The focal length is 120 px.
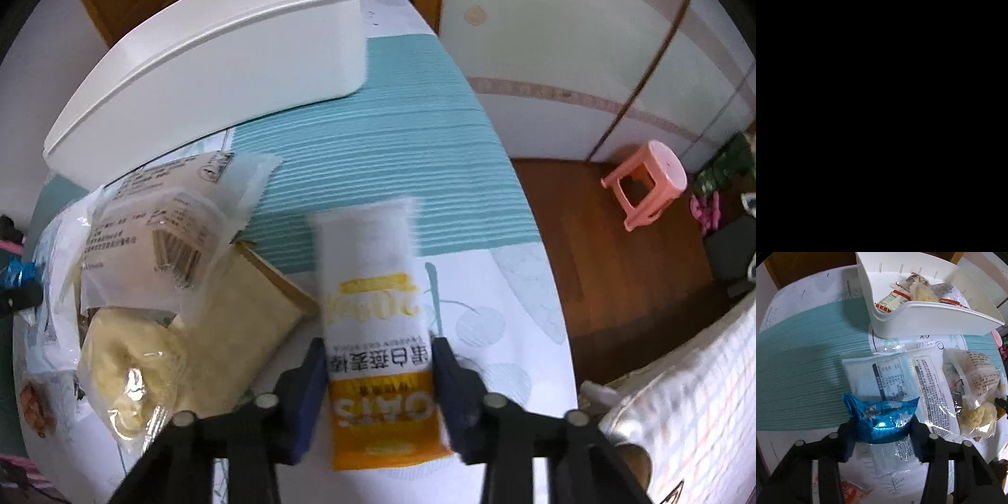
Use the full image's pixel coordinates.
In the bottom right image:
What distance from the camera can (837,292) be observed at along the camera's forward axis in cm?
20.8

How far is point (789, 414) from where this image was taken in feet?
0.481

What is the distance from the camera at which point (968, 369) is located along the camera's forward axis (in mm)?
148

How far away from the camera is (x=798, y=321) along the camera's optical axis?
0.601 feet

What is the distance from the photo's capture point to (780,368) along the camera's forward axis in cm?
16.0

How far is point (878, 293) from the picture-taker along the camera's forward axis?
0.209 m

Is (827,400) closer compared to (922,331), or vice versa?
(827,400)

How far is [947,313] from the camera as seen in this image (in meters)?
0.131

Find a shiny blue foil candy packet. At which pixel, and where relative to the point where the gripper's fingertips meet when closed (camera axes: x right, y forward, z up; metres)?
(882, 415), offset (0.001, -0.033, 0.010)

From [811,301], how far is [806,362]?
15.6 centimetres

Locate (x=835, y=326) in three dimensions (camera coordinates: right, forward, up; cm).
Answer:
(-8.1, 18.6, 9.1)

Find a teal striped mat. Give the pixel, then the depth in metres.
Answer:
[801,368], 0.165 metres

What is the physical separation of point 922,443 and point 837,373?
0.477ft

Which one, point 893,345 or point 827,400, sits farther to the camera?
point 893,345

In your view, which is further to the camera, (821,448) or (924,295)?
(924,295)

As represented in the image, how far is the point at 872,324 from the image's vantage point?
7.41 inches

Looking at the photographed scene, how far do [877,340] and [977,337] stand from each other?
0.264 meters

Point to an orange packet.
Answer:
(851, 492)

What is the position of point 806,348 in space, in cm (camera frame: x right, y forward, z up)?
(-13.0, 17.3, 5.2)

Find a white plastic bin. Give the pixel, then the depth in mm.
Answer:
(921,317), 140 mm

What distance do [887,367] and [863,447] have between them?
11.7 cm
